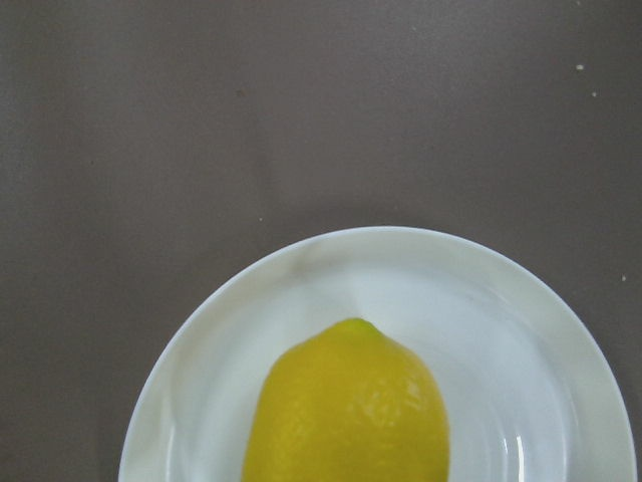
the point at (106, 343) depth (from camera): 17.8 cm
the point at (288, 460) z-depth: 13.8 cm
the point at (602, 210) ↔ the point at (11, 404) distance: 24.8 cm
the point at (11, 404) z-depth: 17.4 cm
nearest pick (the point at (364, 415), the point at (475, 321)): the point at (364, 415)
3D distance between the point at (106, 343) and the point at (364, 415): 10.4 cm
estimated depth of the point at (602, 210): 19.8 cm
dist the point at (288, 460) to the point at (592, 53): 20.5 cm
